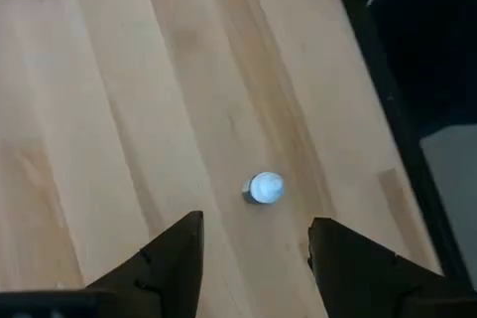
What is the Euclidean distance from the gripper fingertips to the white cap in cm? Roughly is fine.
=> Around 6cm, I'd say.
